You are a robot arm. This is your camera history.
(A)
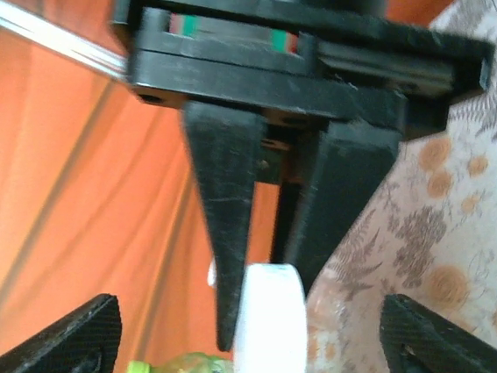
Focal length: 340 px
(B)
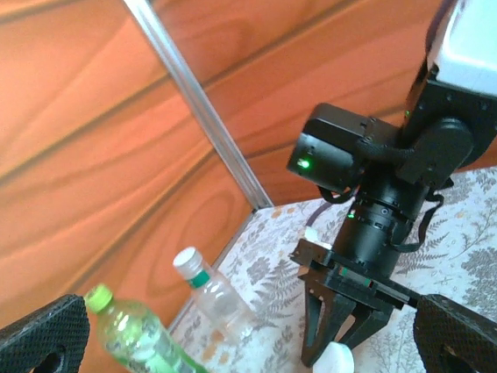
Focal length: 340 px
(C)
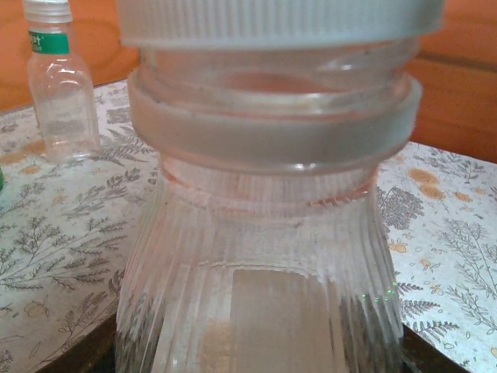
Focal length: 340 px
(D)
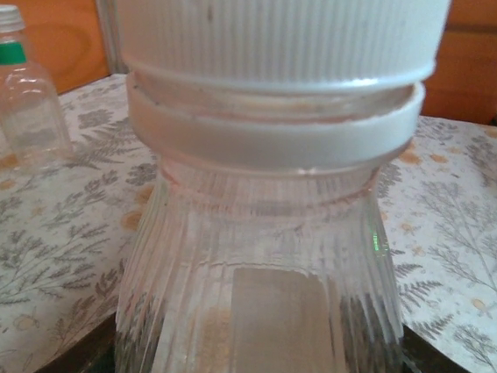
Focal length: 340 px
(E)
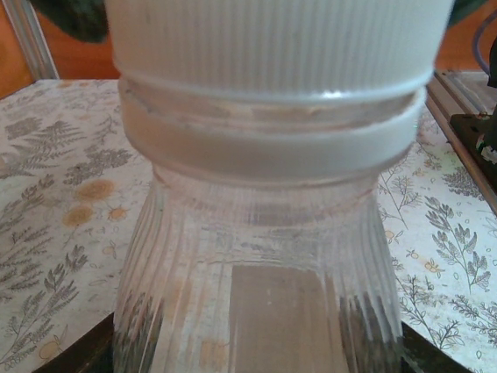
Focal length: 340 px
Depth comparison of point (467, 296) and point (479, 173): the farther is point (479, 173).
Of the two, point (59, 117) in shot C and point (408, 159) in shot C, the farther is point (408, 159) in shot C.
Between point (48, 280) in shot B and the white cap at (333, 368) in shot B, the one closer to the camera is the white cap at (333, 368) in shot B.
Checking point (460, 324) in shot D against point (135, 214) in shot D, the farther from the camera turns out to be point (135, 214) in shot D.
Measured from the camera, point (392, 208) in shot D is 13.4 in away.
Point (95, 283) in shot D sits 9.9 in from the camera.
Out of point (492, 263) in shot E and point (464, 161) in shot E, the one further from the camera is point (464, 161) in shot E.
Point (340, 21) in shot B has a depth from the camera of 22.9 in.
